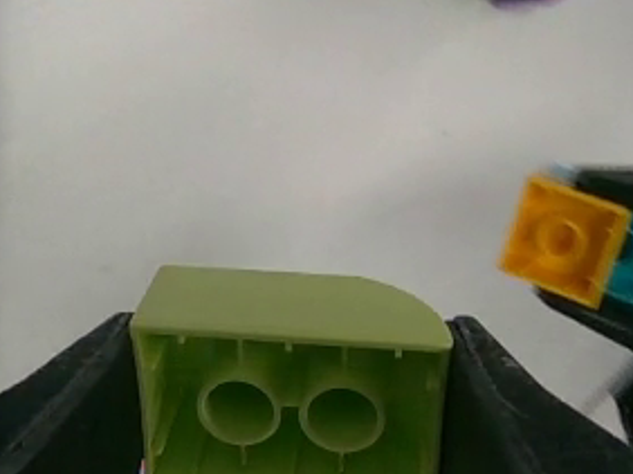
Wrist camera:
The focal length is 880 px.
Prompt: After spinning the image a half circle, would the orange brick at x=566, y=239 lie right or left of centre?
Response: left

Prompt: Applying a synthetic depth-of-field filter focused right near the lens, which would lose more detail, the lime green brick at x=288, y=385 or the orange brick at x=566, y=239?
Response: the orange brick

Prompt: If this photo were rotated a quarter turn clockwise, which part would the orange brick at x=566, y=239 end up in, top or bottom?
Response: bottom

